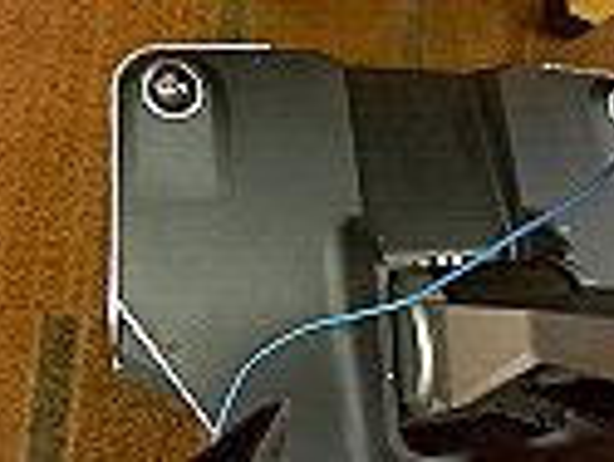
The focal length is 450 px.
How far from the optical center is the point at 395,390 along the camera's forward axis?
1.220 ft

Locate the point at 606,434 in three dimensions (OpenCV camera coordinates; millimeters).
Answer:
(155, 106, 217)

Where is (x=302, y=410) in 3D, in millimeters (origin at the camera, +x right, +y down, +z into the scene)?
(-4, 155, 387)

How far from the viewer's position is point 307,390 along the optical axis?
0.392 metres

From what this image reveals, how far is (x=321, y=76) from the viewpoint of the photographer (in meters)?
0.462

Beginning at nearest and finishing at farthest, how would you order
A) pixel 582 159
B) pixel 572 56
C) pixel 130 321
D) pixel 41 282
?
pixel 130 321, pixel 582 159, pixel 41 282, pixel 572 56

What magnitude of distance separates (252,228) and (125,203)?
0.369 feet

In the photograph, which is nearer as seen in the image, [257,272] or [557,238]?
[257,272]

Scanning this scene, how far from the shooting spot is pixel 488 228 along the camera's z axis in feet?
1.589

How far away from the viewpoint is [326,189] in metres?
0.437

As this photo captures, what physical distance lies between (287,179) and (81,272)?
0.393m

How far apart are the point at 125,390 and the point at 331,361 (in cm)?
39.5

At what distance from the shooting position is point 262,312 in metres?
0.404

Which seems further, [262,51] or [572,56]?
[572,56]

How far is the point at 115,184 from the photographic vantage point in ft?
1.351

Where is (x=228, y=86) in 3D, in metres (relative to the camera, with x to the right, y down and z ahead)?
(-0.076, -0.142, 0.445)

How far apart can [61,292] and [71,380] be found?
12.3 cm

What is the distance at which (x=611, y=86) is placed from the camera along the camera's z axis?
0.535 m

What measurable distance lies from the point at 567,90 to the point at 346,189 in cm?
32.4

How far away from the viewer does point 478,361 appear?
291 millimetres

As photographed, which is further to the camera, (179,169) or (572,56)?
(572,56)

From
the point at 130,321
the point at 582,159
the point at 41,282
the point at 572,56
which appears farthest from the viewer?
the point at 572,56

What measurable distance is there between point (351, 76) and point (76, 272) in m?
0.469
